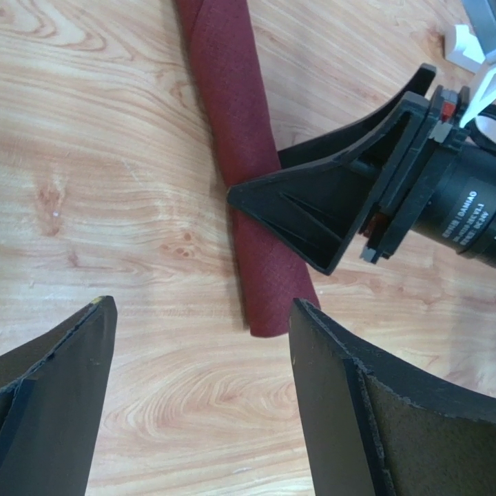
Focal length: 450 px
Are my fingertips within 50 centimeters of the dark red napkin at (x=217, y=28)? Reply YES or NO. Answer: YES
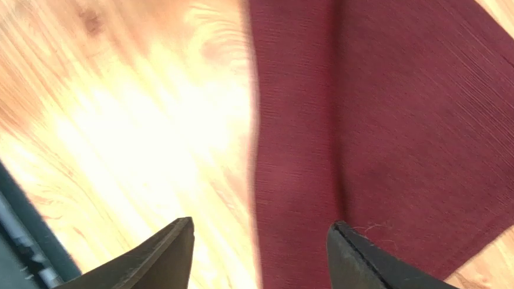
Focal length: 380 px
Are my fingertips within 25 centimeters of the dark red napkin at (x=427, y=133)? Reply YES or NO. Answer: YES
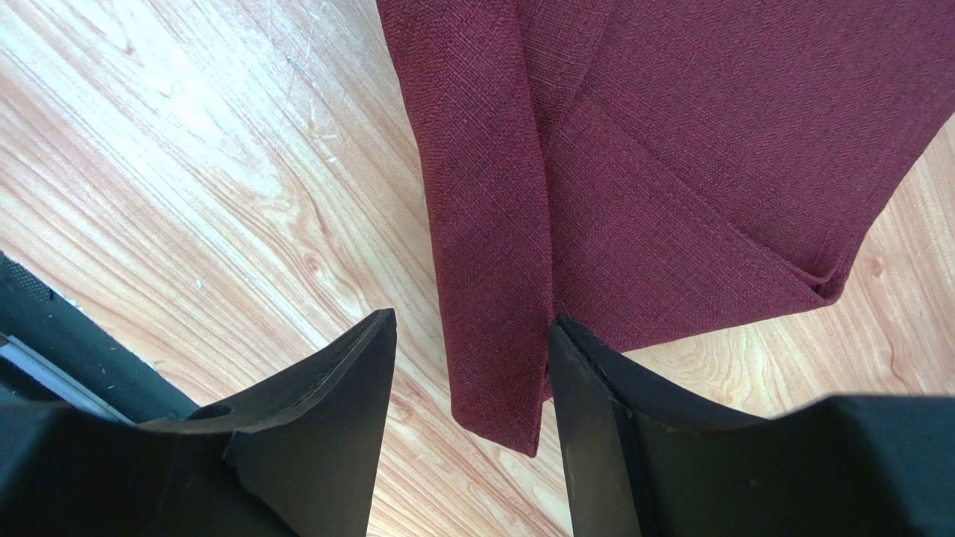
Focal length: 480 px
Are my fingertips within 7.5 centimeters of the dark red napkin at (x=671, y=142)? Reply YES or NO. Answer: NO
